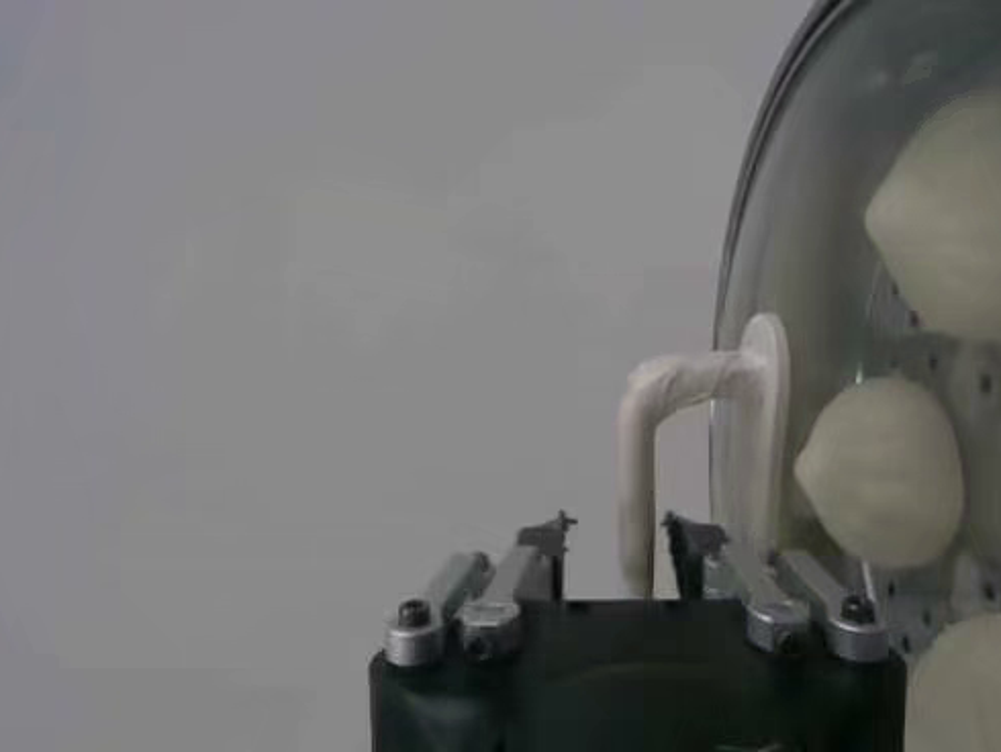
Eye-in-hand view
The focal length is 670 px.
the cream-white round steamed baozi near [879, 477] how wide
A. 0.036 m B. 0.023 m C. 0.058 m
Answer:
C
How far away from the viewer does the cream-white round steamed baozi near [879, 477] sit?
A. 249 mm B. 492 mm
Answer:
A
